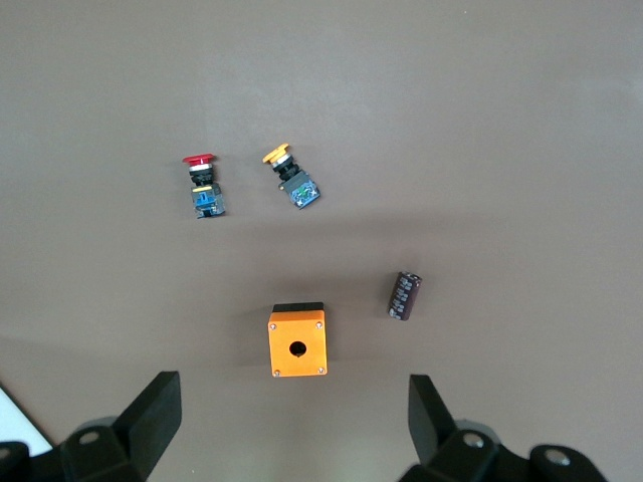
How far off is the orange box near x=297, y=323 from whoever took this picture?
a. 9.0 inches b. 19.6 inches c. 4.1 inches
b
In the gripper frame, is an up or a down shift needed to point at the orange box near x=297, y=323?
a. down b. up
a
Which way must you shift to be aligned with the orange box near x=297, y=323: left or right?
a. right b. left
b
